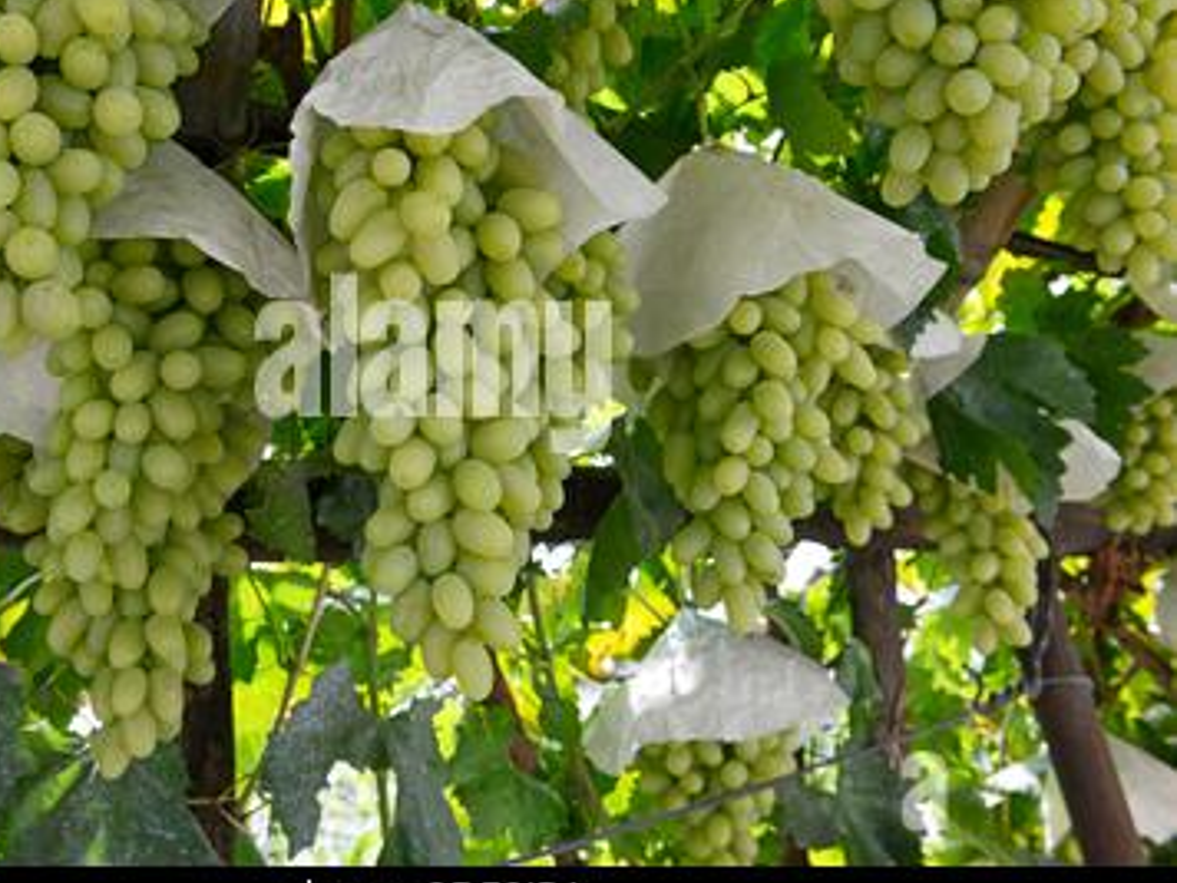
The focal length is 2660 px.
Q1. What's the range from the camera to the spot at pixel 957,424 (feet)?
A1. It's 5.7 feet away.

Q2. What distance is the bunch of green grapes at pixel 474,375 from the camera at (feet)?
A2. Around 3.8 feet.

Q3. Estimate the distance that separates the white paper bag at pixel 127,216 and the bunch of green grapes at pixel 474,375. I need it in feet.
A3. Roughly 0.6 feet.

